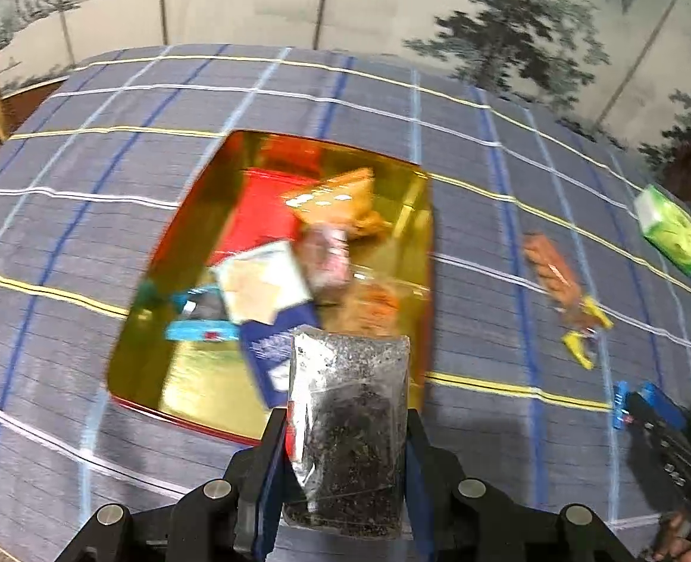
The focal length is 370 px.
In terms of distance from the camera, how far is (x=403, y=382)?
103 millimetres

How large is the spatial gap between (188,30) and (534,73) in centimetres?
106.3

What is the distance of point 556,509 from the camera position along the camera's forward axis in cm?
20.3

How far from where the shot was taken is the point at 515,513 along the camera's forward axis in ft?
0.201

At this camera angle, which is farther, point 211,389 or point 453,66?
point 453,66

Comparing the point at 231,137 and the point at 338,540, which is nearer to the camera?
the point at 338,540

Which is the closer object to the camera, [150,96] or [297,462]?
[297,462]

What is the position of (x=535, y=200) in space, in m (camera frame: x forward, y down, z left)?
(0.387, -0.100, -0.223)

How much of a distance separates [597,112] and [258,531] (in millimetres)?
1428

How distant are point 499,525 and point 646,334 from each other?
0.408 metres

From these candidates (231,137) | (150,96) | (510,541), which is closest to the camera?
(510,541)

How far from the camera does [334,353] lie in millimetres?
107

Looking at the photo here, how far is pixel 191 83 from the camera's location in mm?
419

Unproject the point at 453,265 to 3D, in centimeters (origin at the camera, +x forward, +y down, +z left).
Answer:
(30.7, -1.4, -9.3)

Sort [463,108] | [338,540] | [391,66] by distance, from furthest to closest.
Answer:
[391,66] > [463,108] > [338,540]

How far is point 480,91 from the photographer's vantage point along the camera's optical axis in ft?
1.728

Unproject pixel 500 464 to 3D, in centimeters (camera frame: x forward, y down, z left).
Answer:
(21.9, 12.7, -11.1)

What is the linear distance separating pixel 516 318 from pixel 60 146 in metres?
0.538

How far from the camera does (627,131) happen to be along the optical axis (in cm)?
98.5

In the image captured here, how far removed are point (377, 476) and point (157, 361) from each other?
0.604 ft

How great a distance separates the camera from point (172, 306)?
9.42 inches

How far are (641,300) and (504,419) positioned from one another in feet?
0.920

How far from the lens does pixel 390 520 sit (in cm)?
8.8
